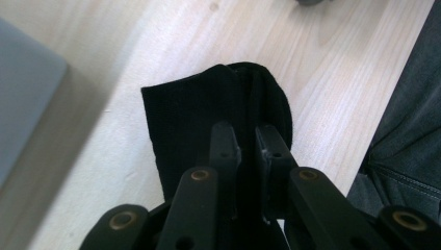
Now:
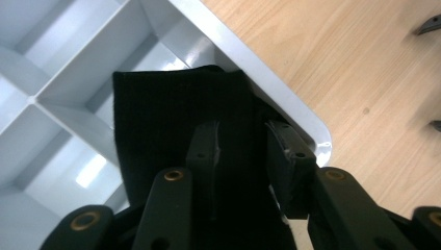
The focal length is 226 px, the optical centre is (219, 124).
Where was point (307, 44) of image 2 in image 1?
out of view
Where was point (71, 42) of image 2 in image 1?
out of view
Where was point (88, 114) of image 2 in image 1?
out of view
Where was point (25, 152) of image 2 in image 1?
out of view
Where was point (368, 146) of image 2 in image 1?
[230, 49]
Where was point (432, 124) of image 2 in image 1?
[305, 5]
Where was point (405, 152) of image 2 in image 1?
[282, 47]
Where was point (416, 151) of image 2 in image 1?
[297, 43]
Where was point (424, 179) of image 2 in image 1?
[318, 75]
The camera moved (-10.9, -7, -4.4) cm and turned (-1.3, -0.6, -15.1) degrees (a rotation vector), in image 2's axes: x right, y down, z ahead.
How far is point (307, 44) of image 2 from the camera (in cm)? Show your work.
Same point in image 1: out of view, so can't triangulate
Estimated depth ≈ 18.7 cm
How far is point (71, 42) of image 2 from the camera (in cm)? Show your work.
Same point in image 1: out of view, so can't triangulate
Estimated depth ≈ 15.7 cm
